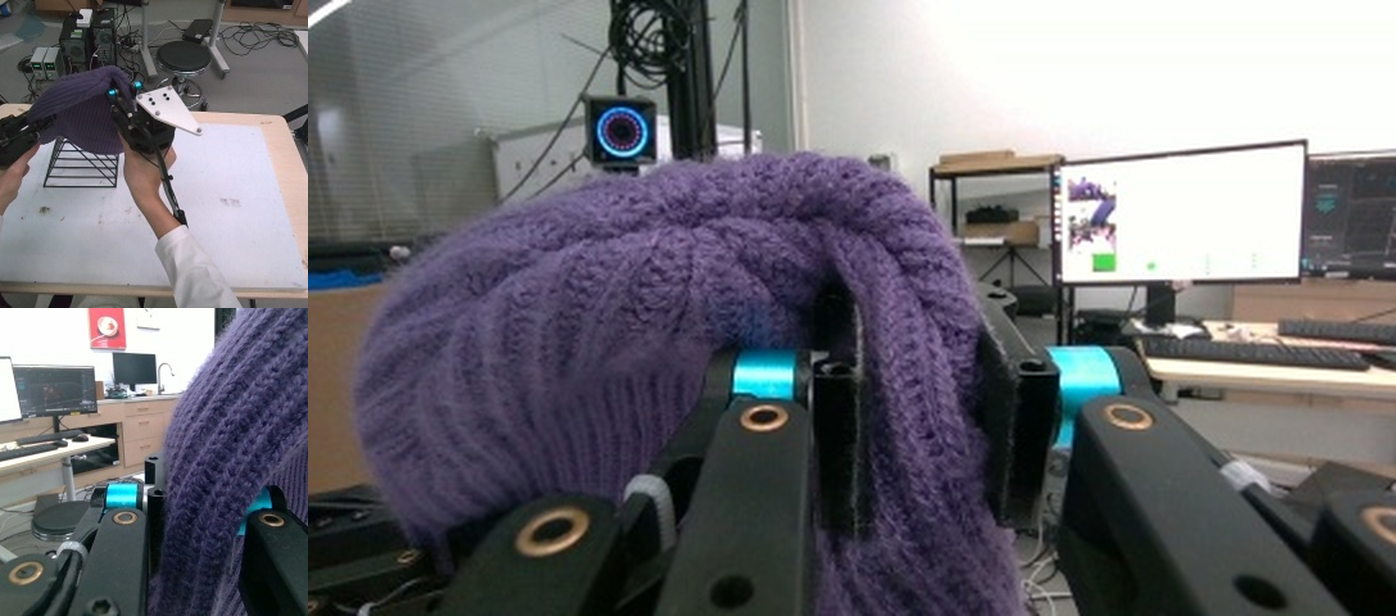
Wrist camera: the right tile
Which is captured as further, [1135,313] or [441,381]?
[1135,313]

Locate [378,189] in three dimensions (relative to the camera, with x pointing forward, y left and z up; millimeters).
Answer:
(2011, 1723, 428)

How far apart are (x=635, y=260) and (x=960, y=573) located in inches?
2.97

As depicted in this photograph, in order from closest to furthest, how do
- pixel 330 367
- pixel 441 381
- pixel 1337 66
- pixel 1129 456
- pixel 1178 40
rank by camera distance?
pixel 1129 456 → pixel 441 381 → pixel 330 367 → pixel 1337 66 → pixel 1178 40

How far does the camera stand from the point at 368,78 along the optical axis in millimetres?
1972

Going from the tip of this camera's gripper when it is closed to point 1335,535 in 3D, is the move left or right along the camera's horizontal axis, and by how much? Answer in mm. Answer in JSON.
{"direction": "right", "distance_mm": 39}

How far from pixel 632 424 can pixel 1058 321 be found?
3.036 m

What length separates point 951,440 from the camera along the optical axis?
8.7cm

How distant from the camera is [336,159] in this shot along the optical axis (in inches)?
75.61

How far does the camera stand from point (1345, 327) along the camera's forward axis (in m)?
1.507

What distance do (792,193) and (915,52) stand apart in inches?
139.78

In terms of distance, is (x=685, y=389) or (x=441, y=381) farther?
(x=441, y=381)

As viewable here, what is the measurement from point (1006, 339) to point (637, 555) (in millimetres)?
60

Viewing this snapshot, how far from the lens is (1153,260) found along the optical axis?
156.6cm

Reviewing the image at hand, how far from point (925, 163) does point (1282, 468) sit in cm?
230.0

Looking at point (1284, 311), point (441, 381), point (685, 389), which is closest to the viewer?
point (685, 389)

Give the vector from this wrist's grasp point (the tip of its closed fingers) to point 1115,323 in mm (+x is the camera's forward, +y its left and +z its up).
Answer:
(2566, -1255, -82)

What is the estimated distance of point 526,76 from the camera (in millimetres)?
2366

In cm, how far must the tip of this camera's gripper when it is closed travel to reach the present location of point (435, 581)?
14.8

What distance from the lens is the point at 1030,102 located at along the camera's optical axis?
118.94 inches

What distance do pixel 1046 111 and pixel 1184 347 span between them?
1.980 meters

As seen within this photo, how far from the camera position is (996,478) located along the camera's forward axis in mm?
88

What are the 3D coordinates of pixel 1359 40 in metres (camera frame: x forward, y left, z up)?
(2.298, -2.092, 1.102)

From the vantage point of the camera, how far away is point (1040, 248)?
294.2 centimetres

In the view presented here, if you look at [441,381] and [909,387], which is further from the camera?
[441,381]

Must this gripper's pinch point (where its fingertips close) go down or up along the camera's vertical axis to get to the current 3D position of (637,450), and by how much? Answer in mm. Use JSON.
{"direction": "down", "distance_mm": 23}

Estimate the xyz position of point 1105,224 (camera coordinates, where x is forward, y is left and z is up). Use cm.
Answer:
(159.8, -72.4, 23.5)
